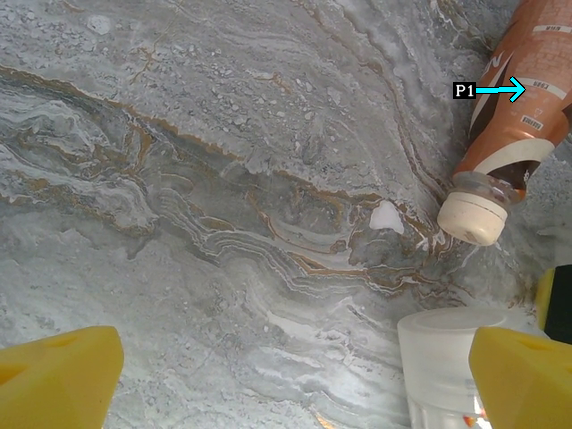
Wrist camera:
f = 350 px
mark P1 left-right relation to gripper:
right
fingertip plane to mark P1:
4.8 inches
